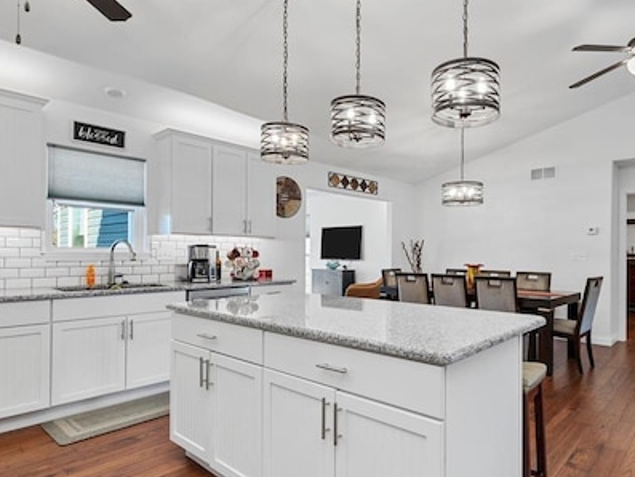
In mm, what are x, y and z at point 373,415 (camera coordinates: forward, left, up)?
(1464, -203, -613)

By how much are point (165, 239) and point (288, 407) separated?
3.19 meters

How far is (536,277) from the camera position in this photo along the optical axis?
4.80 metres

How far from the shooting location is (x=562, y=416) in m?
2.92

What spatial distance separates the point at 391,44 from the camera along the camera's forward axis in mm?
3725

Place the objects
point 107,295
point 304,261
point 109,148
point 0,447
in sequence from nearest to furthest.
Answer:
point 0,447 → point 107,295 → point 109,148 → point 304,261

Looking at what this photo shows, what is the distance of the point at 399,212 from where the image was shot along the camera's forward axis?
734 centimetres

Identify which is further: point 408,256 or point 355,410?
point 408,256

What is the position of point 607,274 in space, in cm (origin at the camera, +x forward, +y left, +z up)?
(525, -391, -48)

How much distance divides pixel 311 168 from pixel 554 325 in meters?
3.59

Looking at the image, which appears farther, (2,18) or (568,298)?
(568,298)

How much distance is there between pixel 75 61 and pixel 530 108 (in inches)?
189

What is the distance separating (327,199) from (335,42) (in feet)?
17.2

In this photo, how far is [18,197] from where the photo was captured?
357 centimetres

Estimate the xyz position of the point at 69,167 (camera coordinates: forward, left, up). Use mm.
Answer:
(4066, 2014, 584)

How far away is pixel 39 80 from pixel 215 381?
113 inches

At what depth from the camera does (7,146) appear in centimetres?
351

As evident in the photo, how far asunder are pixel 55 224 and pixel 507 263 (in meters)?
5.66

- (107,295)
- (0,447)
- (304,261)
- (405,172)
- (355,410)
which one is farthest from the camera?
(405,172)

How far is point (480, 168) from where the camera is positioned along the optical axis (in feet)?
22.2

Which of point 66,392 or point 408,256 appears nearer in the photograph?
point 66,392

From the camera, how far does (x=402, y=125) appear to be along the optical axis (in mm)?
5349

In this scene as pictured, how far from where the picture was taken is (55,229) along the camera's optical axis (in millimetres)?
4054
